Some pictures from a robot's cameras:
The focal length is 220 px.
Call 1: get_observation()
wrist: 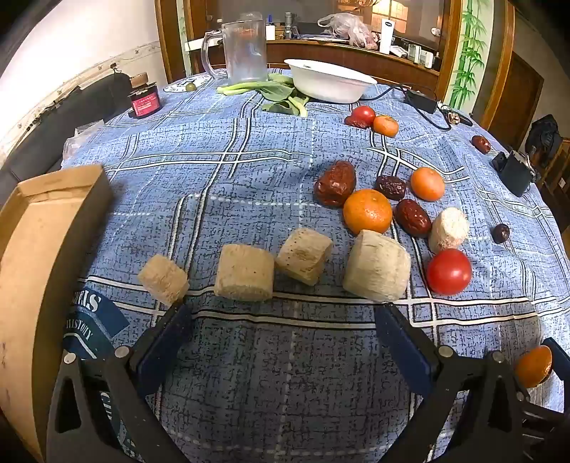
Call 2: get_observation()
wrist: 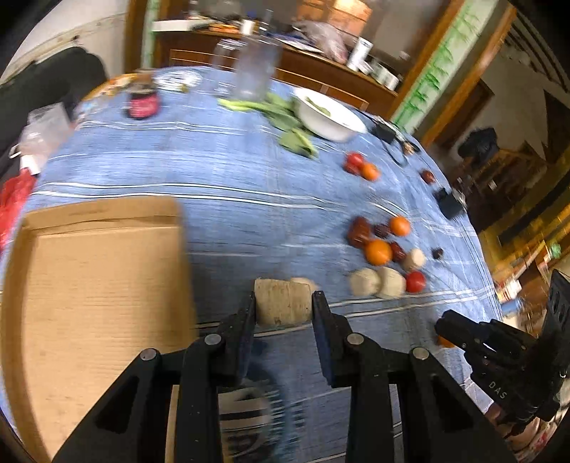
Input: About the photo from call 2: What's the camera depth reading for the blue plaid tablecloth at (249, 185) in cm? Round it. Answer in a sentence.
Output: It's roughly 26 centimetres from the lens.
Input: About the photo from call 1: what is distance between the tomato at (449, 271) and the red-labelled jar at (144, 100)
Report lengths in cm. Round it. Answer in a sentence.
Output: The distance is about 48 centimetres.
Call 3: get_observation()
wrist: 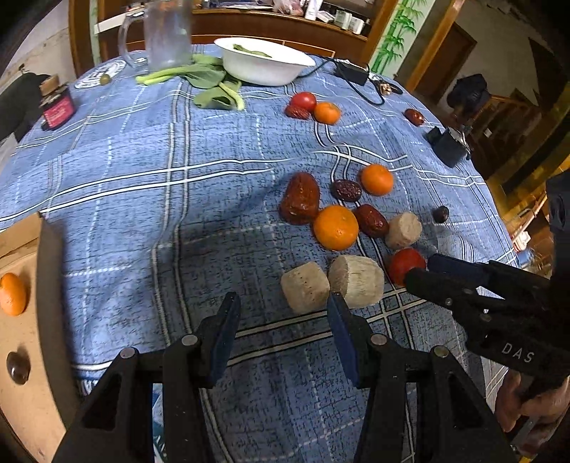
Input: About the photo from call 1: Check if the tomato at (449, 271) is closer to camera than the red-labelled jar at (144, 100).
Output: Yes.
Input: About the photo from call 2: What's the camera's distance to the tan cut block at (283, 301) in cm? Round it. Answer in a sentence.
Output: Its depth is about 11 centimetres.
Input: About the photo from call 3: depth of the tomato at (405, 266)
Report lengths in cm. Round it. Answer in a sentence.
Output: It's about 15 centimetres away.
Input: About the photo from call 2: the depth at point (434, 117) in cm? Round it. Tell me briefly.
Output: Roughly 78 centimetres from the viewpoint.
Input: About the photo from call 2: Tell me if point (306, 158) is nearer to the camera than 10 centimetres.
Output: No.
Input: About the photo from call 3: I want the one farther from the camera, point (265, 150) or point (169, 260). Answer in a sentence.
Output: Point (265, 150), it's more distant.
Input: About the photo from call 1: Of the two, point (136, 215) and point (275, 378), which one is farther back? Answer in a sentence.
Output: It would be point (136, 215).
